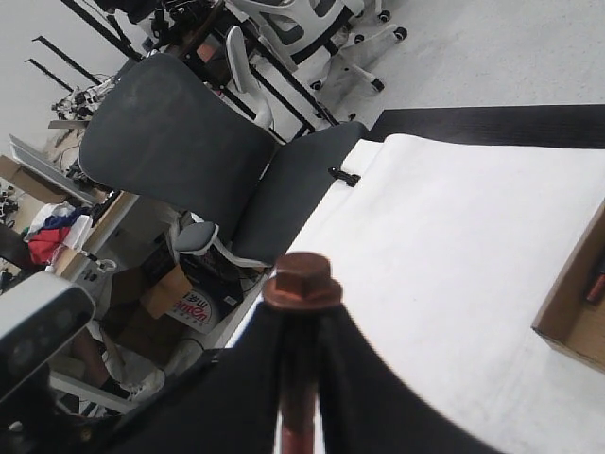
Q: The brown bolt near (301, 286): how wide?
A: Probably around 0.7 inches.
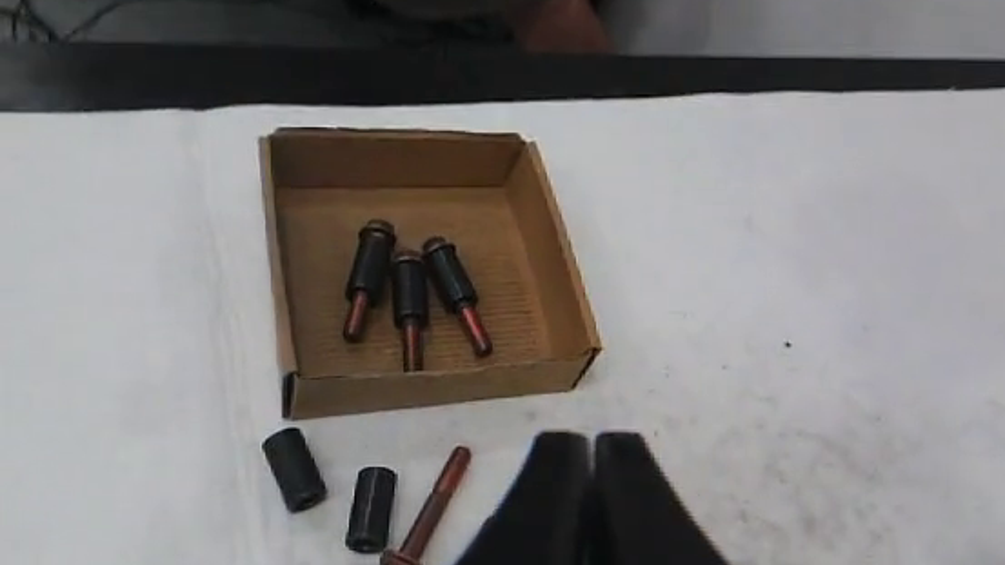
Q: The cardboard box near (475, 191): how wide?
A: Probably around 6.1 inches.
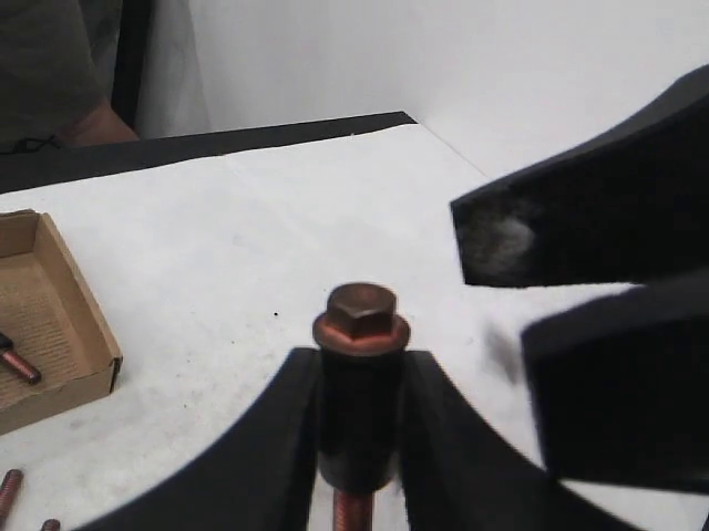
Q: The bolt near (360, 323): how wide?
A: Probably around 0.7 inches.
